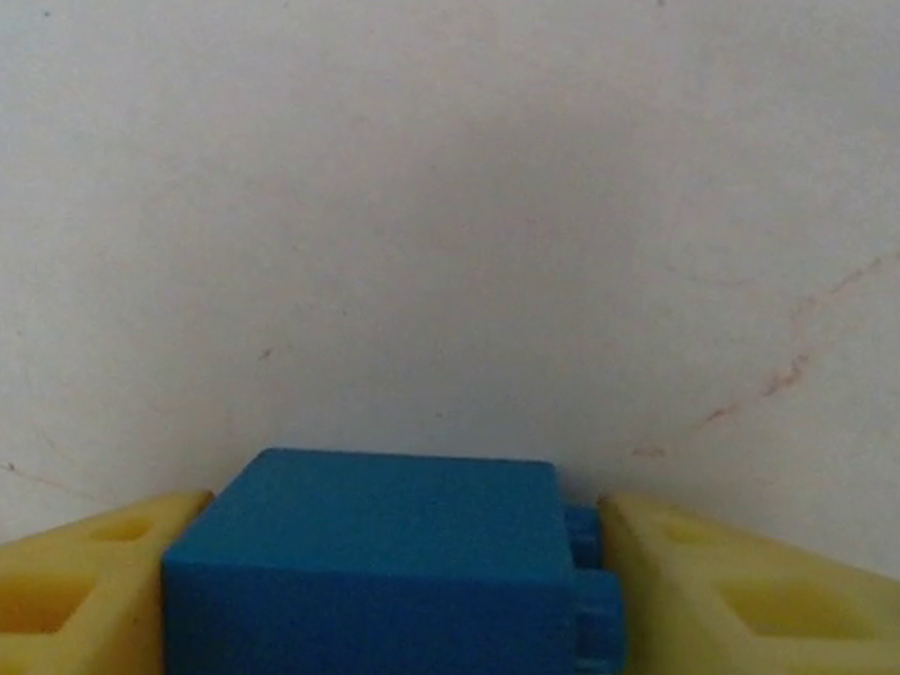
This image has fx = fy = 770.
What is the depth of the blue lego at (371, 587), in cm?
7.5
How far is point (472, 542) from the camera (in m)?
0.075
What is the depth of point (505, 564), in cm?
7.0
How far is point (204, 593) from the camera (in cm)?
7.1
